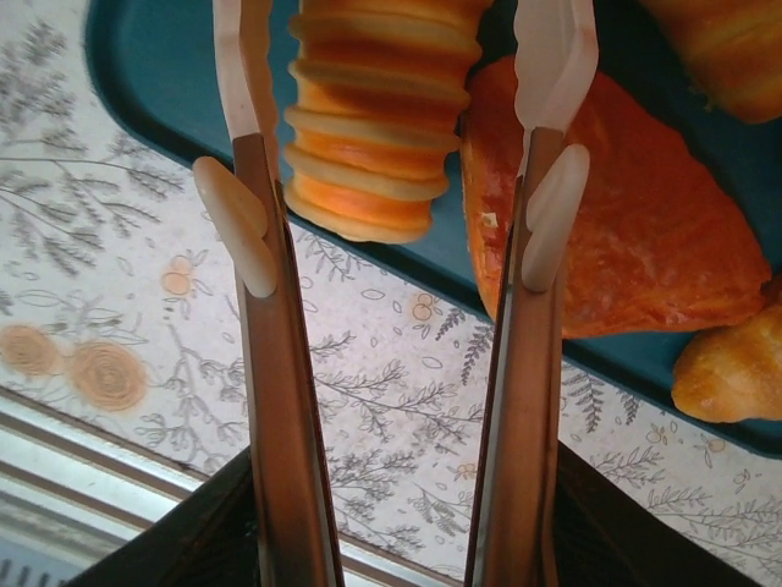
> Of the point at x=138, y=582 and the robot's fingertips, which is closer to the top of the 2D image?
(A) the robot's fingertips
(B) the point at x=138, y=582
A
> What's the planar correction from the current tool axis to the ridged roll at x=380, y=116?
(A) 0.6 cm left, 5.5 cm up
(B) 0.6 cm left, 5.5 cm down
A
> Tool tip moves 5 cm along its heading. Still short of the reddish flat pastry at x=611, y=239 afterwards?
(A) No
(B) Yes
B
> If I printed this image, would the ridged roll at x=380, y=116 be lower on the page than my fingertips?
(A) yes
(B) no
B
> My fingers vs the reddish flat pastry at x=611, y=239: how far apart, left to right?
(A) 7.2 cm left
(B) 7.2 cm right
B
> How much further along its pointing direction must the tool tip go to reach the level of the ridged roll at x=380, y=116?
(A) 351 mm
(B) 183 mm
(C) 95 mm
C
